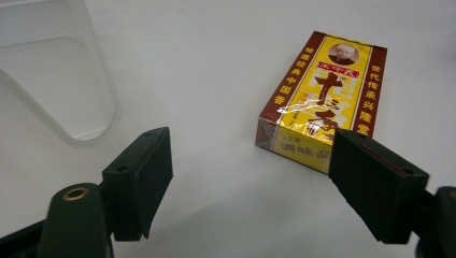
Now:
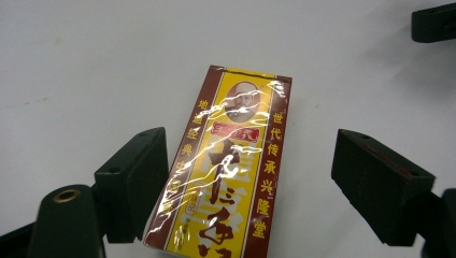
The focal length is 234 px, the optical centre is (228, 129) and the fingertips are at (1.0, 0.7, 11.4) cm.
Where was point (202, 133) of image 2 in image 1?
[309, 65]
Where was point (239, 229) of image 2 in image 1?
[344, 125]
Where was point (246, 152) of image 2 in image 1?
[349, 82]
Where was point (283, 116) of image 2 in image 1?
[380, 68]
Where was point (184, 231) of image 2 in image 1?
[294, 117]
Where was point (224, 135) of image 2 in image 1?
[328, 70]
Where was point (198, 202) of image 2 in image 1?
[307, 102]
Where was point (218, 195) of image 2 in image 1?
[325, 101]
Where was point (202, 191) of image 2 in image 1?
[310, 97]
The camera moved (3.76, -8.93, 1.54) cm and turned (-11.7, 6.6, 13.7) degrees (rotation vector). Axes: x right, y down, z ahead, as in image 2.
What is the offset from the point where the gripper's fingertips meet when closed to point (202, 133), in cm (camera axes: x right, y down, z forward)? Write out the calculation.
In image 1: (309, 65)
Lens distortion: small
Without the rotation = (309, 65) rotated by (11.7, -6.6, -13.7) degrees = (262, -3)
Parallax in y = -3 - 133 = -136 px
Pixels from centre = -3 - 129 = -132 px
Depth = (focal length * move down - pixels from centre * move ahead) / parallax = (234 * (-8.93) - (-132) * 1.54) / (-136) = (-2089.62 - (-203.28)) / (-136) = -1886.34 / (-136) = 13.9 cm
Right of the camera = (x - centre x) * depth / focal length = (202 - 228) * 13.9 / 234 = -1.5 cm
Down from the camera = (y - centre y) * depth / focal length = (133 - 129) * 13.9 / 234 = 0.2 cm
From the fingertips = (right, down, depth) - fingertips = (-1.5, 0.2, 13.9) - (1.0, 0.7, 11.4) = (-2.5, -0.5, 2.5) cm
If I closed now, would that point be between the fingertips? no
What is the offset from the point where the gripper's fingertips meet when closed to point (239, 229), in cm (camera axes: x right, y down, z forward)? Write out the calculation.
In image 1: (344, 125)
Lens distortion: small
Without the rotation = (344, 125) rotated by (11.7, -6.6, -13.7) degrees = (306, 54)
Parallax in y = 54 - 229 = -175 px
Pixels from centre = 54 - 129 = -75 px
Depth = (focal length * move down - pixels from centre * move ahead) / parallax = (234 * (-8.93) - (-75) * 1.54) / (-175) = (-2089.62 - (-115.5)) / (-175) = -1974.12 / (-175) = 11.3 cm
Right of the camera = (x - centre x) * depth / focal length = (239 - 228) * 11.3 / 234 = 0.5 cm
Down from the camera = (y - centre y) * depth / focal length = (229 - 129) * 11.3 / 234 = 4.8 cm
From the fingertips = (right, down, depth) - fingertips = (0.5, 4.8, 11.3) - (1.0, 0.7, 11.4) = (-0.5, 4.1, -0.1) cm
If I closed now, would that point be between the fingertips? no
